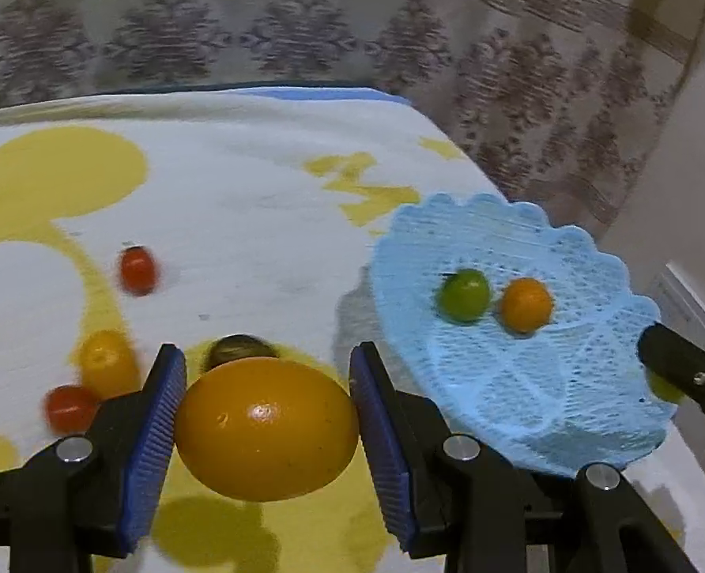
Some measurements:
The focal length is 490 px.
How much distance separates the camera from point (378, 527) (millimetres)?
224 mm
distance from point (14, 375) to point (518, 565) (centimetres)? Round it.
27 cm
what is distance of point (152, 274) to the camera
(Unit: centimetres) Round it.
28 cm
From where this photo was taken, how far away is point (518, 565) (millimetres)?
57 mm
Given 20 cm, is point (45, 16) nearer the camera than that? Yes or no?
no
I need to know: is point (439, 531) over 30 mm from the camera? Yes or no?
yes
